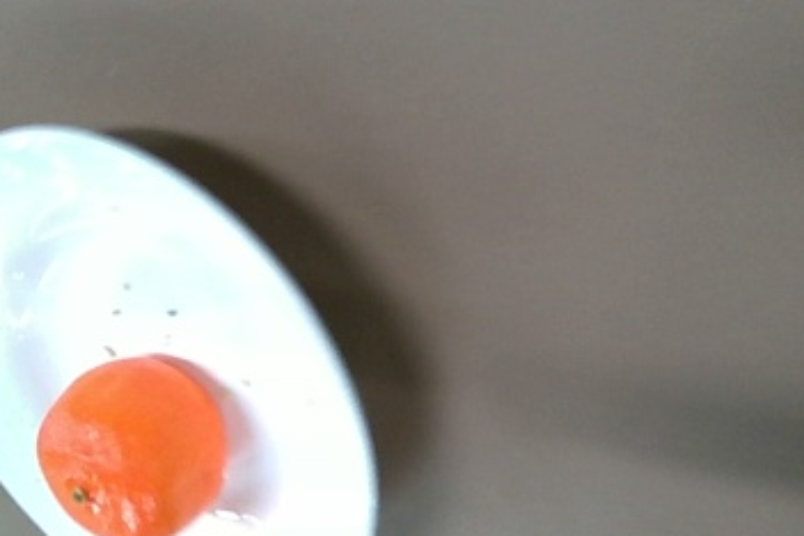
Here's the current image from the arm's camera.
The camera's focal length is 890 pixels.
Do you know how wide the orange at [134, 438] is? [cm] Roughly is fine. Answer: 7
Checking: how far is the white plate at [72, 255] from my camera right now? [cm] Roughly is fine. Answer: 35
